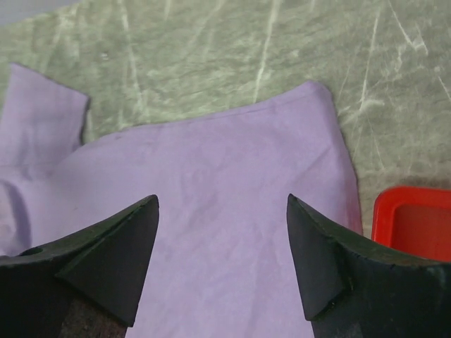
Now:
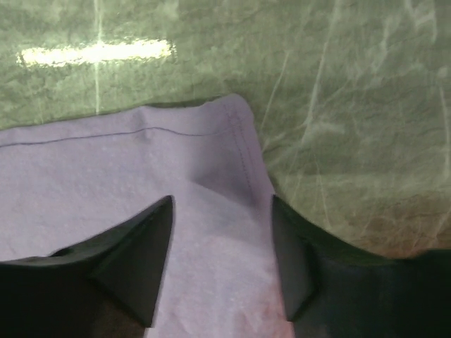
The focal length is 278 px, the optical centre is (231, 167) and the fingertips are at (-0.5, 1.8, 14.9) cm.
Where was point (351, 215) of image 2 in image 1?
[397, 158]
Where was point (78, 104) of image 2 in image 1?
[247, 96]
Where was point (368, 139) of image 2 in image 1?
[399, 107]
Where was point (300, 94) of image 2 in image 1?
[357, 85]
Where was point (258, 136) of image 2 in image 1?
[335, 108]
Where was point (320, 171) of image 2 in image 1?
[372, 128]
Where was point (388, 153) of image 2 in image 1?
[415, 116]
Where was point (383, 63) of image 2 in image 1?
[401, 66]
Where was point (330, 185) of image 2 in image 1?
[380, 137]
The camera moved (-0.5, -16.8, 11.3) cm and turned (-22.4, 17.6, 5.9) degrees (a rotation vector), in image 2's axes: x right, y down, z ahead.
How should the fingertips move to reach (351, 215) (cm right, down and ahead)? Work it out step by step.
In image 1: (397, 158)
Lens distortion: small
Without the rotation = (397, 158) rotated by (22.4, -17.6, -5.9) degrees = (299, 37)
Disparity in y = 37 − 215 = -178 px
Pixels from centre = 37 − 167 = -130 px
Depth = (focal length × move down − pixels from centre × move ahead) / disparity = (278 × (-16.8) − (-130) × 11.3) / (-178) = (-4670.4 − (-1469)) / (-178) = -3201.4 / (-178) = 18.0 cm
Right of the camera = (x − centre x) × depth / focal length = (351 − 231) × 18.0 / 278 = 7.8 cm
Down from the camera = (y − centre y) × depth / focal length = (215 − 167) × 18.0 / 278 = 3.1 cm
Offset = (right, down, depth) − fingertips = (7.8, 3.1, 18.0) − (-0.5, 1.8, 14.9) = (8.3, 1.3, 3.1) cm
Would closing now pinch that exact spot? no
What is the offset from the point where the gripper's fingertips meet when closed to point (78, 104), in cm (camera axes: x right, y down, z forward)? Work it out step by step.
In image 1: (247, 96)
Lens distortion: small
Without the rotation = (247, 96) rotated by (22.4, -17.6, -5.9) degrees = (137, -44)
Disparity in y = -44 − 104 = -148 px
Pixels from centre = -44 − 167 = -211 px
Depth = (focal length × move down − pixels from centre × move ahead) / disparity = (278 × (-16.8) − (-211) × 11.3) / (-148) = (-4670.4 − (-2384.3)) / (-148) = -2286.1 / (-148) = 15.4 cm
Right of the camera = (x − centre x) × depth / focal length = (78 − 231) × 15.4 / 278 = -8.5 cm
Down from the camera = (y − centre y) × depth / focal length = (104 − 167) × 15.4 / 278 = -3.5 cm
Offset = (right, down, depth) − fingertips = (-8.5, -3.5, 15.4) − (-0.5, 1.8, 14.9) = (-8.0, -5.3, 0.5) cm
Would closing now pinch that exact spot? no
